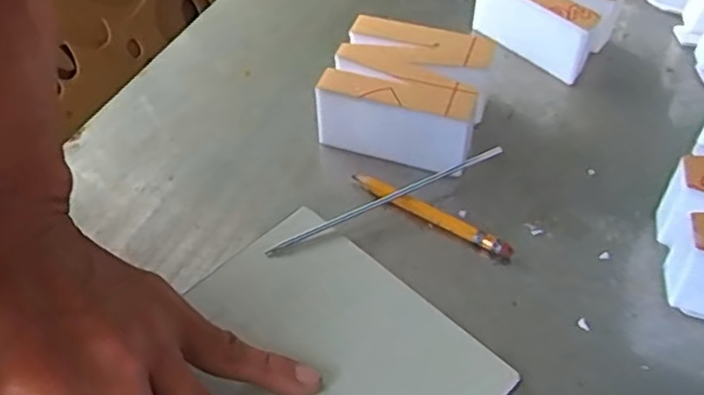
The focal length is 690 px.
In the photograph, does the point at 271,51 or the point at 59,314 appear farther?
the point at 271,51

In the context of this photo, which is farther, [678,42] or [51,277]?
[678,42]

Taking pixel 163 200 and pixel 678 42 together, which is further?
pixel 678 42

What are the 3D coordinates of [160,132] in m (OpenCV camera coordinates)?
(-0.113, -0.038, 0.405)

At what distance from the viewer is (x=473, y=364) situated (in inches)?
11.85

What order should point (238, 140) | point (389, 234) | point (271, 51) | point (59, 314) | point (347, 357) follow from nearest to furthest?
point (59, 314), point (347, 357), point (389, 234), point (238, 140), point (271, 51)

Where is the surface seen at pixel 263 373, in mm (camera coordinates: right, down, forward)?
(-37, 73, 285)

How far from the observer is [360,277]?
0.33 metres

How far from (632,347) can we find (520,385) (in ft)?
0.20

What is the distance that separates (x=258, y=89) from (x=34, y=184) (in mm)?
185

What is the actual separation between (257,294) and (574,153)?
19.3 cm

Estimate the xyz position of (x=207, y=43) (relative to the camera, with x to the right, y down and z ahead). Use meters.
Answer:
(-0.095, -0.101, 0.449)

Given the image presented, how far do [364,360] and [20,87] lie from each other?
0.591 ft

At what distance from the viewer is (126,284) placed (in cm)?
26.2

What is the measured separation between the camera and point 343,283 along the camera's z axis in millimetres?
329

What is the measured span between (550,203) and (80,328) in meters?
0.24

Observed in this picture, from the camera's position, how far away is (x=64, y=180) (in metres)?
0.28

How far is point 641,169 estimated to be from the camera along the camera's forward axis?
0.38m

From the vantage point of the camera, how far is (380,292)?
326 millimetres

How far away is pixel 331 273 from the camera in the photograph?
1.093 ft

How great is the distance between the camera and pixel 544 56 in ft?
1.40

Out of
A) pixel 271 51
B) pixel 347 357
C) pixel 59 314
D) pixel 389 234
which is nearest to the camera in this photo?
pixel 59 314
